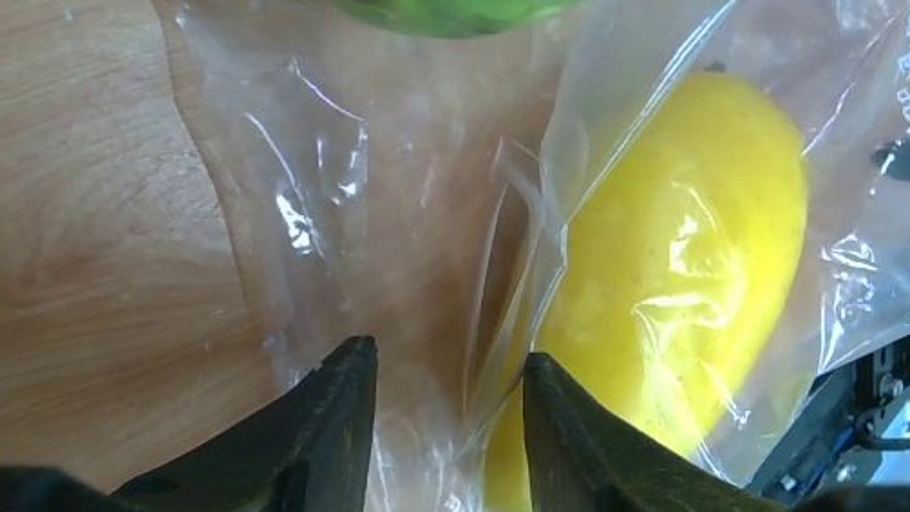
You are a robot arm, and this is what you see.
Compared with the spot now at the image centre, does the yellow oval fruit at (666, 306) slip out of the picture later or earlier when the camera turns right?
Later.
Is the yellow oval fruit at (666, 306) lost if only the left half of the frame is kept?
Yes.
